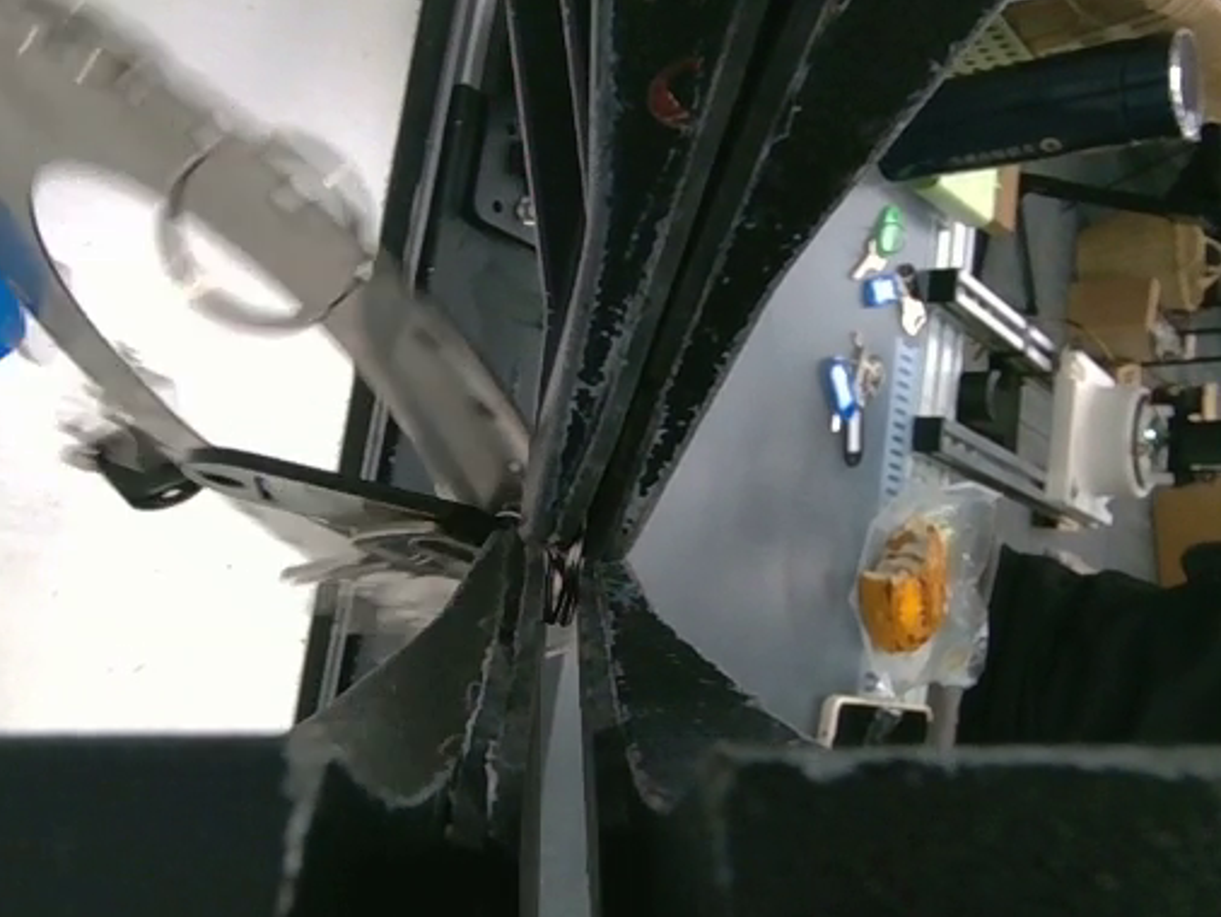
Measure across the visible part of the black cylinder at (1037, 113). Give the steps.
Physical span ≈ 6.4 cm
Edges: (1030, 61), (1044, 155)
Span in the image = √((1044 − 1030)² + (155 − 61)²) = 95 px
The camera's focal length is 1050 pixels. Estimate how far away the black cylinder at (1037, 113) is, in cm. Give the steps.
Depth = focal length × physical span / span in the image = 1050 × 6.4 / 95 = 70.7 cm
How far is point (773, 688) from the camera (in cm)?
69.5
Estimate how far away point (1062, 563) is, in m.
1.161
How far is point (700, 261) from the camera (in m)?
0.102
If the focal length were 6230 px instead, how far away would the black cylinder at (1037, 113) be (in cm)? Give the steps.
Depth = focal length × physical span / span in the image = 6230 × 6.4 / 95 = 419.7 cm
